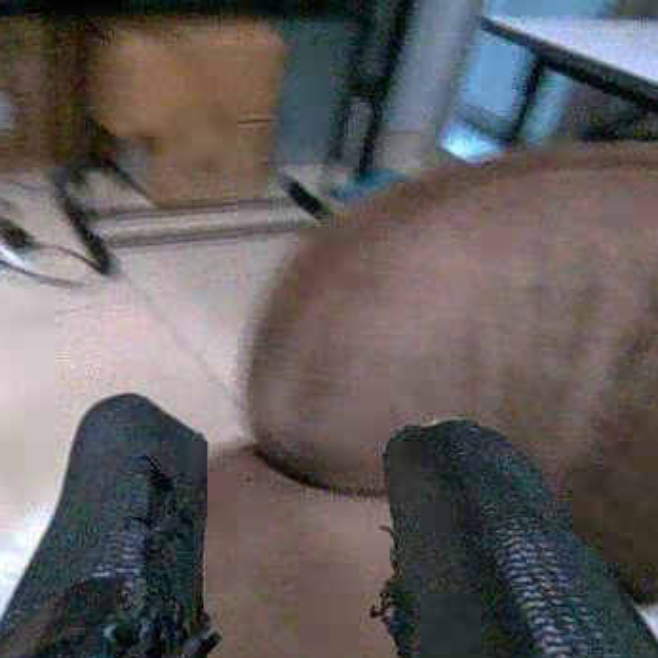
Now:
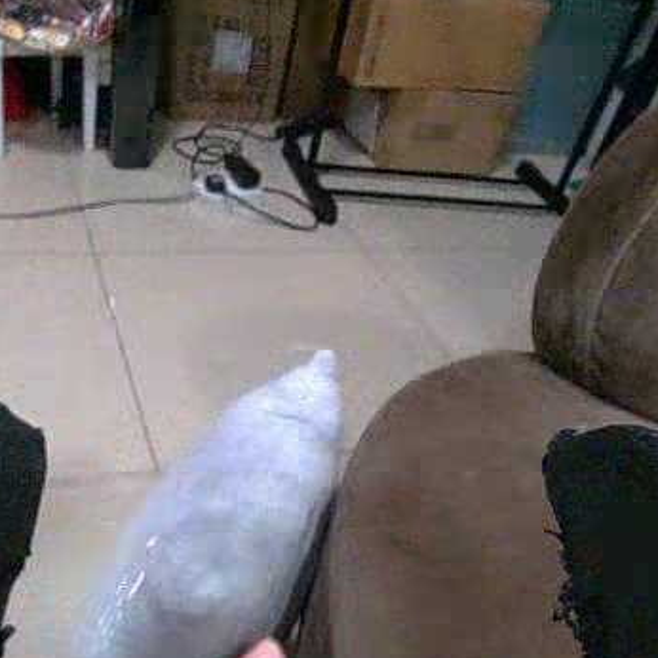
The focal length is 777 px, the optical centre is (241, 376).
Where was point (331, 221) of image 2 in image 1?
[112, 272]
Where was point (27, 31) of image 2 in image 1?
out of view
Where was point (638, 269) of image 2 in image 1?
[309, 382]
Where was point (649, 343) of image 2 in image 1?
[332, 437]
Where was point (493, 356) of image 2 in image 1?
[220, 454]
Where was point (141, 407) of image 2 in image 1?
out of view
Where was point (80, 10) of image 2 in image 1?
out of view
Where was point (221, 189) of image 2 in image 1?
out of view
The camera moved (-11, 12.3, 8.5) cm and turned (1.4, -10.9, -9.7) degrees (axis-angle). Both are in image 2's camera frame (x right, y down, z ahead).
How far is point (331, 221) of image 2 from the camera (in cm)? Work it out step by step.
In image 1: (112, 272)
Lens distortion: small
Corrected for the turn = (112, 272) rotated by (-1.4, 10.9, 9.7) degrees = (278, 285)
Disparity in y = 285 − 221 = 64 px
Pixels from centre = 285 − 376 = -91 px
Depth = (focal length × move down − pixels from centre × move ahead) ÷ disparity = (777 × 12.3 − (-91) × 8.5) ÷ 64 = (9557.1 − (-773.5)) ÷ 64 = 10330.6 ÷ 64 = 161.4 cm
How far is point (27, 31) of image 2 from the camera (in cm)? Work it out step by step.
In image 1: out of view, so can't triangulate
Depth ≈ 148.8 cm
